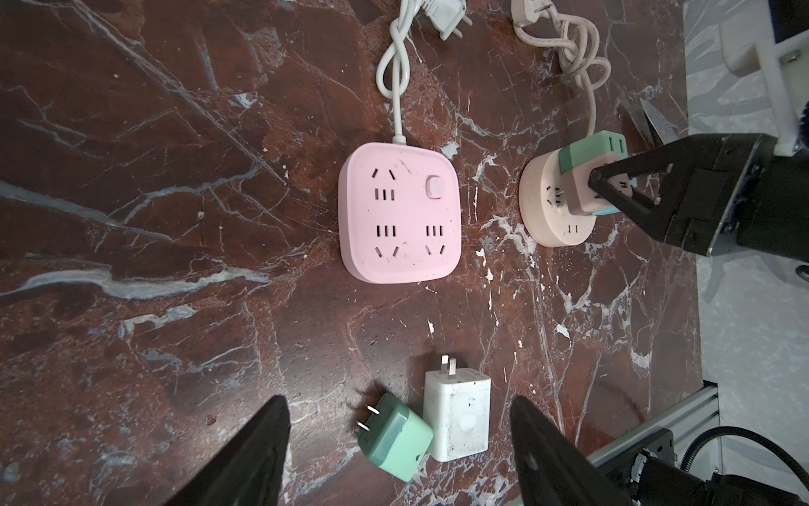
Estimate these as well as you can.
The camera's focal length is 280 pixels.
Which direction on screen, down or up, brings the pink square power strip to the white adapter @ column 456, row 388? Down
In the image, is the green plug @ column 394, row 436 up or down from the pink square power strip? Down
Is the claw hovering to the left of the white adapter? Yes
